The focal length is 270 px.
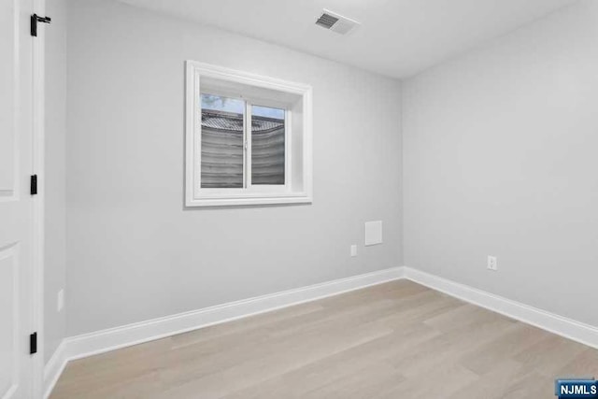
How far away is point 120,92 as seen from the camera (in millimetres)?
1960

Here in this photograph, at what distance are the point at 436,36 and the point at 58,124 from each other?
3.04 metres

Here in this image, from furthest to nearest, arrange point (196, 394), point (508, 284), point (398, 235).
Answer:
point (398, 235)
point (508, 284)
point (196, 394)

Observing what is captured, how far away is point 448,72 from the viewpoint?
2928 millimetres

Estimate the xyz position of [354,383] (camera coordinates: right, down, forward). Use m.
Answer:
(0.32, 1.07, 1.58)

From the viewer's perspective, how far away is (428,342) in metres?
2.00

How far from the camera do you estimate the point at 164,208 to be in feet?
6.93

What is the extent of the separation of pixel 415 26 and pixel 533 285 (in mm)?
2412

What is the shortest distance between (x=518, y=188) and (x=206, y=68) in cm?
285

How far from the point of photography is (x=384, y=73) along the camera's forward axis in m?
3.24

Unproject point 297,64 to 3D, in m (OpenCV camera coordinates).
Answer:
(-0.01, -1.34, 2.70)

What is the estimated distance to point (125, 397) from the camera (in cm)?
147

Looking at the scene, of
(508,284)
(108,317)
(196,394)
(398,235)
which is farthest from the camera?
(398,235)

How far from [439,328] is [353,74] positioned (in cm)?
266

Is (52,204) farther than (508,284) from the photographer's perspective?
No

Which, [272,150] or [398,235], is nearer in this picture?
[272,150]

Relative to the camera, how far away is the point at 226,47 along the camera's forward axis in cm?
235

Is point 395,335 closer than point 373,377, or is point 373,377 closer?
point 373,377

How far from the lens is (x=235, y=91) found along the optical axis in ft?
8.35

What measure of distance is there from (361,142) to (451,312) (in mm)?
1935

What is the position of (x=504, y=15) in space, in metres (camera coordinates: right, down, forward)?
(1.63, -1.46, 2.16)

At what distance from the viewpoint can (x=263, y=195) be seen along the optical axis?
2.54 m

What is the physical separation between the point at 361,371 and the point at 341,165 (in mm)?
1945
